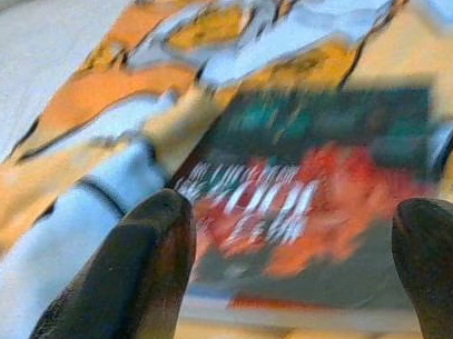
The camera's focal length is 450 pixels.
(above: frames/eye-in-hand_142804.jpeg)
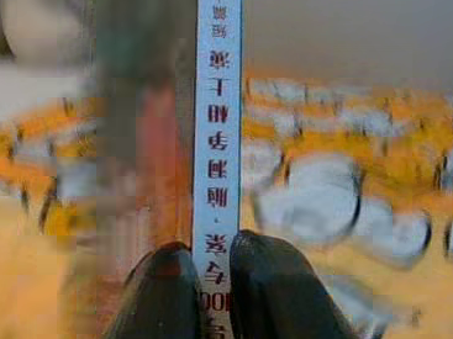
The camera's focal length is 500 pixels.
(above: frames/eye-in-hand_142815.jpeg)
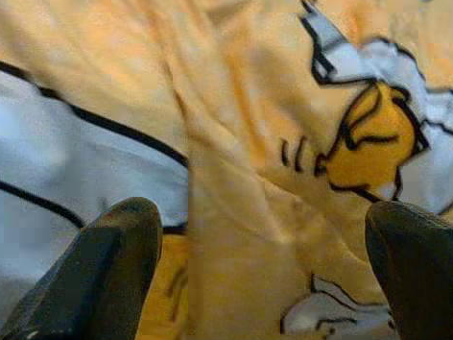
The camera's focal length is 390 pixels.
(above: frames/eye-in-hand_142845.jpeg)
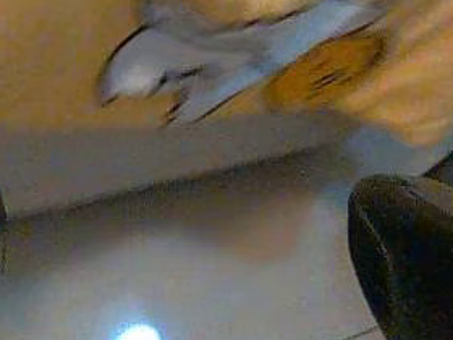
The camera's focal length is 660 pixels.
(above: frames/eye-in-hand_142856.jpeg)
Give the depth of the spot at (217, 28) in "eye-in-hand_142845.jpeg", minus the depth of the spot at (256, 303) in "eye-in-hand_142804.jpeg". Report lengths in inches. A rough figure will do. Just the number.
4

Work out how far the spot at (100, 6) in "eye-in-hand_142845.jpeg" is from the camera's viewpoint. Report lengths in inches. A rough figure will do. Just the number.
10

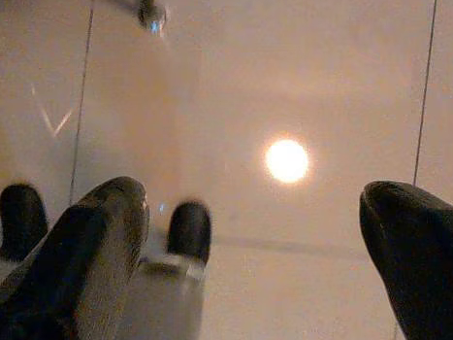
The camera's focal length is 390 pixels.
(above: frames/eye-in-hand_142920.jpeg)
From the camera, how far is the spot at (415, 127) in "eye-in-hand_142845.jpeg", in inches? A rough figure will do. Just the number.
13

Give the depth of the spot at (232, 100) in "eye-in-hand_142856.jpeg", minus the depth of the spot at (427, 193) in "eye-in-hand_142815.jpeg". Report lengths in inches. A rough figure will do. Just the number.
3

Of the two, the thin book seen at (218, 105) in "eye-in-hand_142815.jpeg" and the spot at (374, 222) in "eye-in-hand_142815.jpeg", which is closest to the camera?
thin book seen at (218, 105) in "eye-in-hand_142815.jpeg"

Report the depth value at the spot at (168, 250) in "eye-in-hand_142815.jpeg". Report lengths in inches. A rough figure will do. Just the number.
3

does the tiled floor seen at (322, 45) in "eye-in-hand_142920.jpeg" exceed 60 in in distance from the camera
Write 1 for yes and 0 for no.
0

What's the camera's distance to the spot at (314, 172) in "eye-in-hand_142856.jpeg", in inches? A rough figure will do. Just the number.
37

